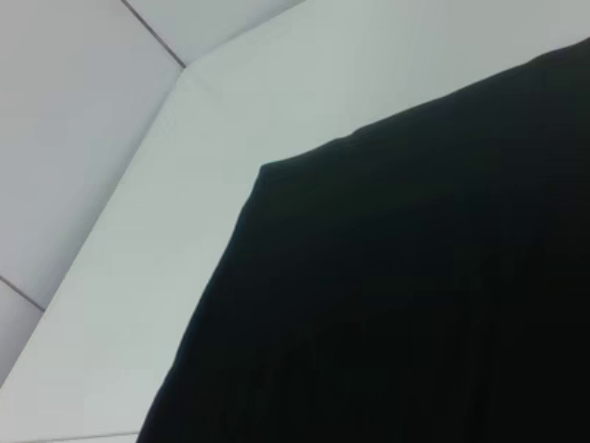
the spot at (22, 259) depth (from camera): 1.003 meters.
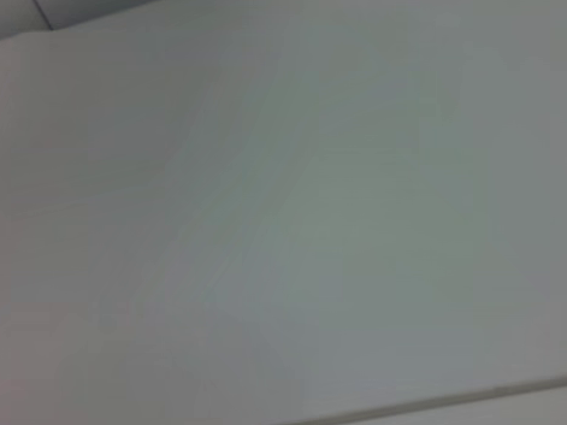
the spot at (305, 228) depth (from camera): 0.422 meters.
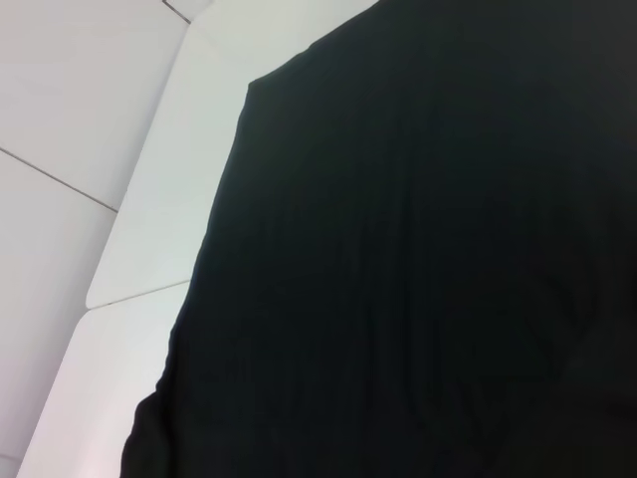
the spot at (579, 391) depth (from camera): 0.317 meters.
